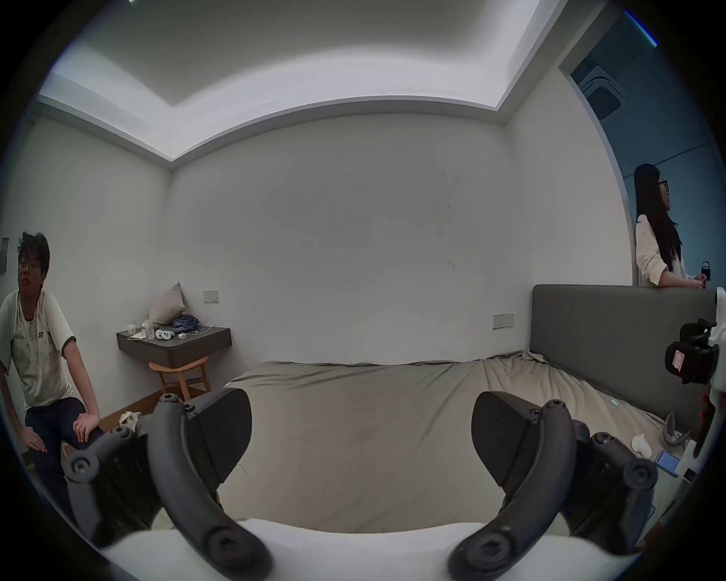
the camera and point [416, 264] less than 1 m apart? Answer: no
Checking: how far is point [412, 201] from my camera right now? [m] A rough figure will do. Answer: The depth is 1.3 m.
Is point [267, 287] less than 0.7 m out from the lens? Answer: no
Range to point [247, 361]? [m] A rough figure will do. Answer: Approximately 1.4 m.
Give me the range from the camera to point [469, 345]. [m] A rough figure will do. Answer: About 1.3 m.
